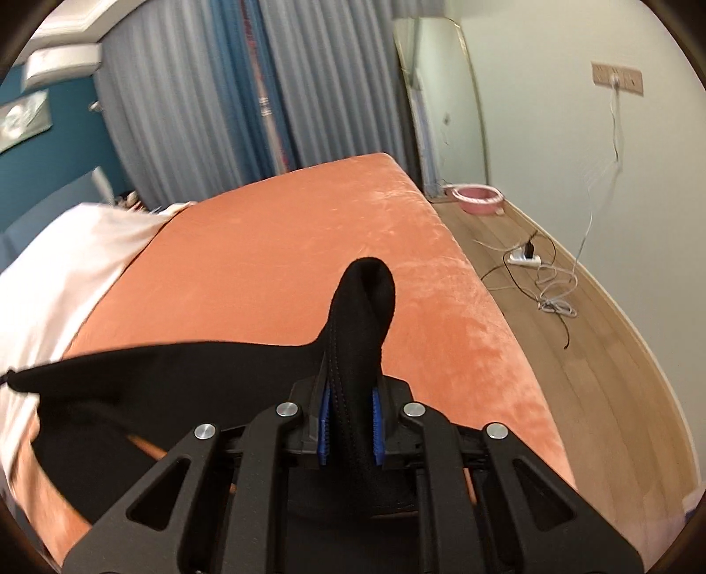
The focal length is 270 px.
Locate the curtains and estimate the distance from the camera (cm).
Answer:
(198,110), 142.5 cm

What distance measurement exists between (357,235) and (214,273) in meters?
0.320

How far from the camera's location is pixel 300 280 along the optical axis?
0.442m

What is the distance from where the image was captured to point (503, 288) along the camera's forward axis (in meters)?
1.038

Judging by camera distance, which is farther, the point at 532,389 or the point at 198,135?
the point at 198,135

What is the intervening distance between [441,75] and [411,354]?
7.422ft

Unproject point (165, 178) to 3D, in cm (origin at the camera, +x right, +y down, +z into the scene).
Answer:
(-149.8, -89.7, 170.6)

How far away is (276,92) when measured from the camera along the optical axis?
1391 mm

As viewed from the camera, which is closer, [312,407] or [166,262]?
[312,407]

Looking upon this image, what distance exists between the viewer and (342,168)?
1056 mm

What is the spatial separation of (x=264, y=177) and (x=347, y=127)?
0.668 m

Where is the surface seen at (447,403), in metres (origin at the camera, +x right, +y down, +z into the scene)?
(0.092, 0.108, 0.230)

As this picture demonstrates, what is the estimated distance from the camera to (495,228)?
1.392 metres

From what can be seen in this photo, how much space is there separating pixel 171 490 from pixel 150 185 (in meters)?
2.543

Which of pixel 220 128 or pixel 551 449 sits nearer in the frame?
pixel 551 449

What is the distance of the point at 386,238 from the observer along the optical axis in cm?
49.4

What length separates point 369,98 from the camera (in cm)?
140.9

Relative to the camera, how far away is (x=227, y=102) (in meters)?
1.411

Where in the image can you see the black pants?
(362, 318)
